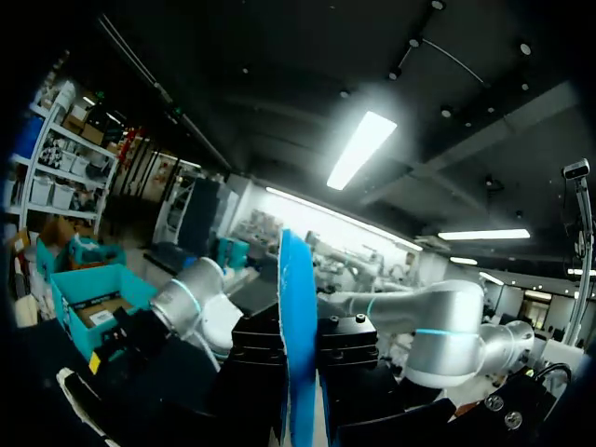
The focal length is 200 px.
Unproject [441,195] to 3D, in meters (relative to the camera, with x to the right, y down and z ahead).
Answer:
(2.921, -0.773, 3.489)

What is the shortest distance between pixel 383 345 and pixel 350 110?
310.9 cm

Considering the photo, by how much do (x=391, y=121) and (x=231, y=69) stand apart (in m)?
2.559

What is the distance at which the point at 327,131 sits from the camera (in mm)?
3325

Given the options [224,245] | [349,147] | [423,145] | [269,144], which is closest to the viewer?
[224,245]

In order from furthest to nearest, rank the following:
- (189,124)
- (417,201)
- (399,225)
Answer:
1. (399,225)
2. (417,201)
3. (189,124)

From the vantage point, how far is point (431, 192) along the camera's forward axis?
11.905 feet

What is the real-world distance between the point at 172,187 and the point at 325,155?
11.974 ft

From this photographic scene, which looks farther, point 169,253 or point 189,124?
point 189,124

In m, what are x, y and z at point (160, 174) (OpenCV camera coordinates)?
(-3.220, -1.238, 3.324)

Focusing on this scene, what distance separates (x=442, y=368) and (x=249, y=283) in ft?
5.720

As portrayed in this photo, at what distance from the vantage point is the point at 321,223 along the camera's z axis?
645.3 cm

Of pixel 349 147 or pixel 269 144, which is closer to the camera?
pixel 349 147

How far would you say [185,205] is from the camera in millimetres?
3659

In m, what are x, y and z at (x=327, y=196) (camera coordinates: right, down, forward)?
(0.647, -1.069, 6.150)

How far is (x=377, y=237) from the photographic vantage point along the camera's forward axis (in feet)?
20.435

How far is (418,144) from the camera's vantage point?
2.550m

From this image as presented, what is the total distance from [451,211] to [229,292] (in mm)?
4970

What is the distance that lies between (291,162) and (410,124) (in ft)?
12.298

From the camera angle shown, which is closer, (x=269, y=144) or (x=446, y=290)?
(x=446, y=290)

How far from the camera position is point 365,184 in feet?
16.104

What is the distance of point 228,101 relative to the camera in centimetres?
271.5

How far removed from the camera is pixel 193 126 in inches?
127.05
